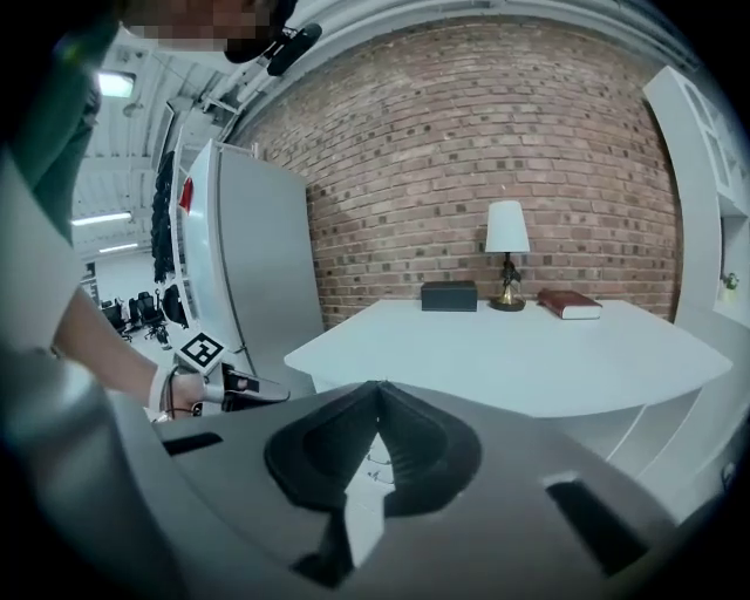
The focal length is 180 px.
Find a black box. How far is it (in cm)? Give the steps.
Position in the image: (451, 297)
Edges: (421, 296), (477, 296)
Span in the image = 477 - 421 = 56 px
Real span ≈ 19.7 cm
Depth = focal length * real span / span in the image = 180 * 19.7 / 56 = 63.3 cm
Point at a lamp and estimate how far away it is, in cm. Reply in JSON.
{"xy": [506, 225], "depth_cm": 47.4}
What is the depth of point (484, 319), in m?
0.508
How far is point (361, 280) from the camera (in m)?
0.935
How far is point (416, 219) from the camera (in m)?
0.743
